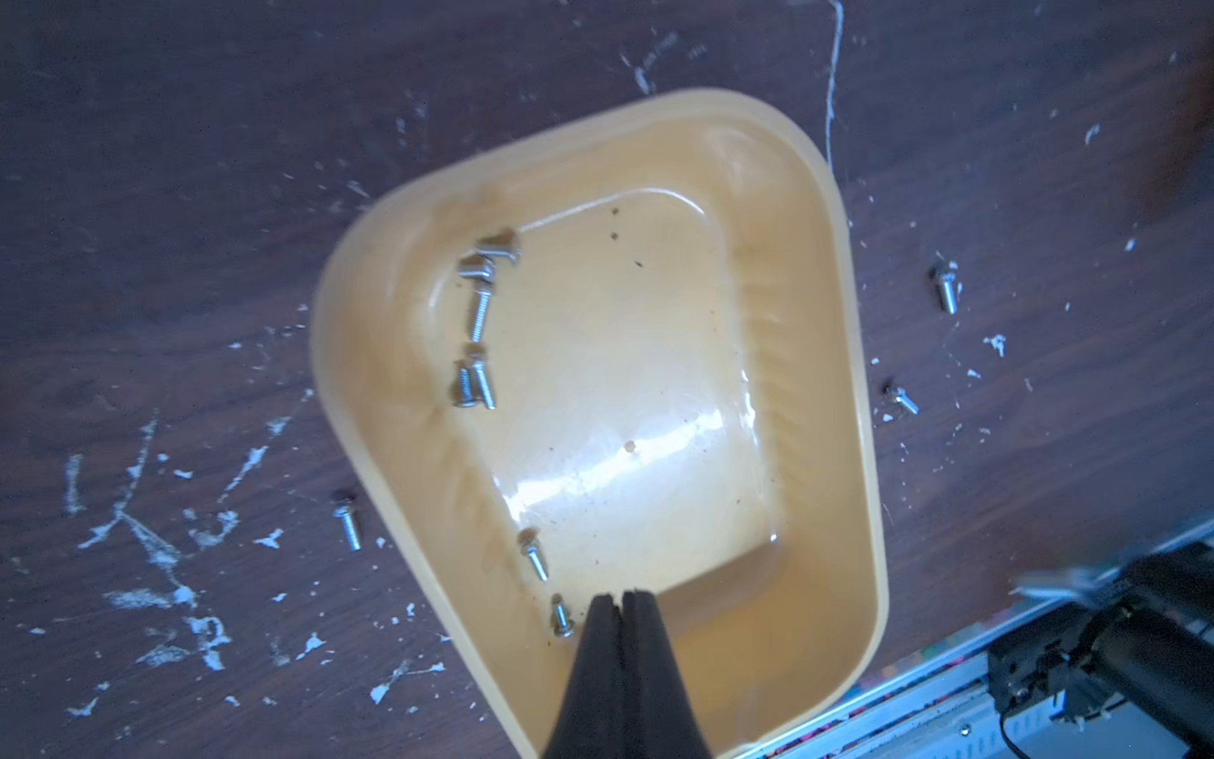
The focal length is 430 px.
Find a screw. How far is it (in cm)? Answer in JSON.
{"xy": [343, 512], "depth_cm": 19.1}
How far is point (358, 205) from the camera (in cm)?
16.4
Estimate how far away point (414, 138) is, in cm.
16.1
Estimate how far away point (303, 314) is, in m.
0.169
